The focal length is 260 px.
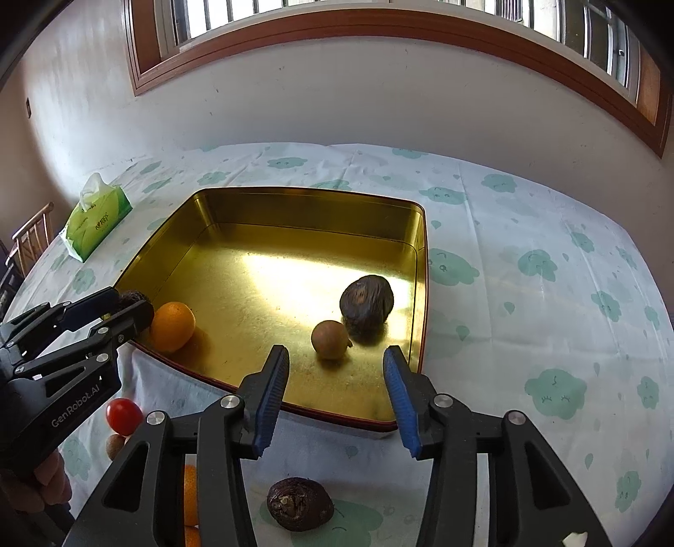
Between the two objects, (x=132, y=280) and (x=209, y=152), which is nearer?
(x=132, y=280)

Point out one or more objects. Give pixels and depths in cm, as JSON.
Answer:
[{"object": "brown ball", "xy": [330, 339], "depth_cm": 16.2}]

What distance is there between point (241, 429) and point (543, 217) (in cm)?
41.9

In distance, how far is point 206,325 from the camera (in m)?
0.193

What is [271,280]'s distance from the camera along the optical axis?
0.221 meters

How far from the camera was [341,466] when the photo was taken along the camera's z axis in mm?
127

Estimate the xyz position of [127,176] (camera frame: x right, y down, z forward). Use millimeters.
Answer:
(-553, -290, 474)

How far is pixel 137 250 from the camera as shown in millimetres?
264

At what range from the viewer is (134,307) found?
0.131 meters

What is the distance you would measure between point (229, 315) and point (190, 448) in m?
0.147

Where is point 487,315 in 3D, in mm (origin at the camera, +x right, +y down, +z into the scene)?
(125, 25, 189)

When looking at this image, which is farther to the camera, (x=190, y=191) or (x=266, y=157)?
(x=266, y=157)

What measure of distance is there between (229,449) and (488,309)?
210 mm

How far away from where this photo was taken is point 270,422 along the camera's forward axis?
0.077 m

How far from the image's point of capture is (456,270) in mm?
221

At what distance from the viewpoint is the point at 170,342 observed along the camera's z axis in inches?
6.26

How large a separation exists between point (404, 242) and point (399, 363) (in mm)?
160

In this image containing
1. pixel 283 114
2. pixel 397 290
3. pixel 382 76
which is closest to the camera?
pixel 397 290
